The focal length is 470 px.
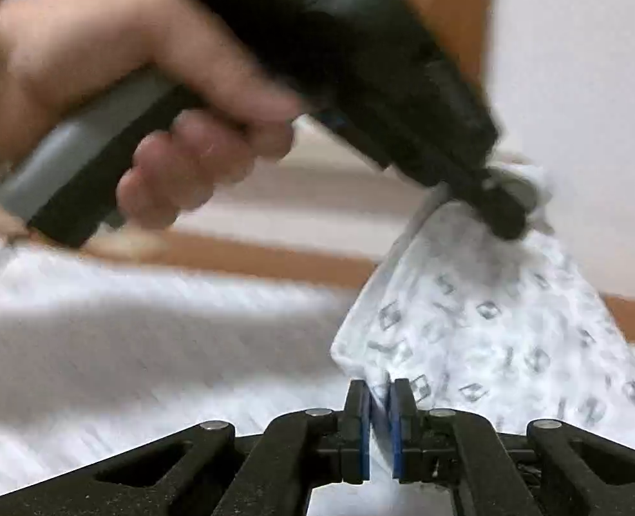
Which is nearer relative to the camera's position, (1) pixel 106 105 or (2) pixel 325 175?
(1) pixel 106 105

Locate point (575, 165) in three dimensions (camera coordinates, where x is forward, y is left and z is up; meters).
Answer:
(0.331, -0.197, 0.074)

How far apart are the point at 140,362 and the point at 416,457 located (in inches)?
7.68

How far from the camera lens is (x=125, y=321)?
29.1 centimetres

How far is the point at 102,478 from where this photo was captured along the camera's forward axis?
0.222 feet

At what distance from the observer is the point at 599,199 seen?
0.33 metres

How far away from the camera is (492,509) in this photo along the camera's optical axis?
57mm

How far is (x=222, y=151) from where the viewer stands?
0.15 metres

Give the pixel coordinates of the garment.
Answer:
(483, 322)

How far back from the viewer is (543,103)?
0.33m

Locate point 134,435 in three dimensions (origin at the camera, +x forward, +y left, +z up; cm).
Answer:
(19.0, 8.2, -7.5)

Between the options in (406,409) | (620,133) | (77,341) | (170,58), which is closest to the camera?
(406,409)

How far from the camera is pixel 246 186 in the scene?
1.473 ft

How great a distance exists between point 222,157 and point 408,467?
0.11m

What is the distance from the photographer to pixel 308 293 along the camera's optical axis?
1.201ft

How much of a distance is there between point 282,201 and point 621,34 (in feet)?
1.06

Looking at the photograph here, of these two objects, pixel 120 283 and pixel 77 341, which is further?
pixel 120 283

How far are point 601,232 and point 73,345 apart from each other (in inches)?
15.09
